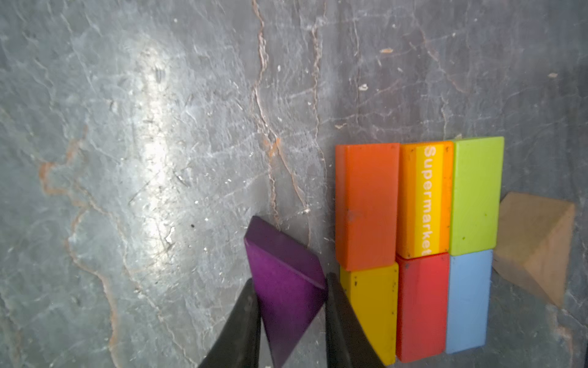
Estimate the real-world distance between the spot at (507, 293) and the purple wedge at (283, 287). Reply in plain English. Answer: Just about 172 mm.
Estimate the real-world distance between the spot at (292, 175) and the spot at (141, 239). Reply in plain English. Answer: Just about 80 mm.
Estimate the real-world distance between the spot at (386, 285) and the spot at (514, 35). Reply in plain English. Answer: Just about 151 mm.
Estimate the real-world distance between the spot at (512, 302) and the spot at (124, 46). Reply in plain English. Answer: Just about 275 mm.
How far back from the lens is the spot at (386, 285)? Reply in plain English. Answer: Maybe 111 mm.
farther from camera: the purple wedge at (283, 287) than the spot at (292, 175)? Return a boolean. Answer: false
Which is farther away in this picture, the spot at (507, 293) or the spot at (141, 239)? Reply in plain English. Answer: I'd go with the spot at (507, 293).
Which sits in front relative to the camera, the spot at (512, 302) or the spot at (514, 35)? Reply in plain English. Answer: It's the spot at (514, 35).
